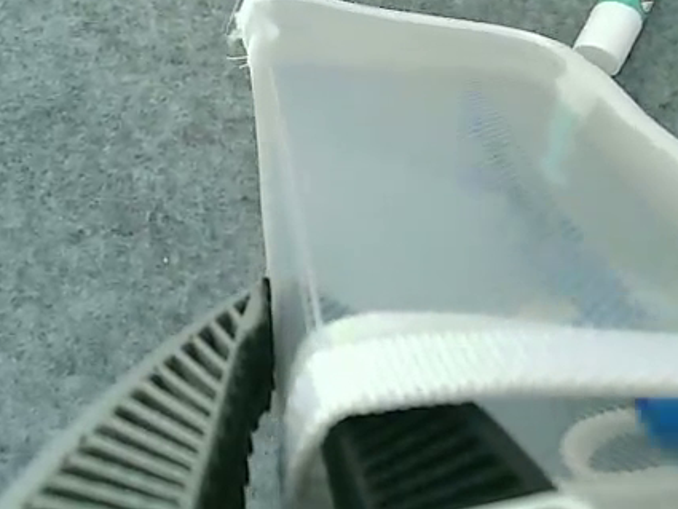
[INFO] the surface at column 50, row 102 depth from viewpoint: 25 centimeters.
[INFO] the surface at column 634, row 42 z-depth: 26 centimeters.
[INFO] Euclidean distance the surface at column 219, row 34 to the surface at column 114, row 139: 5 centimeters.
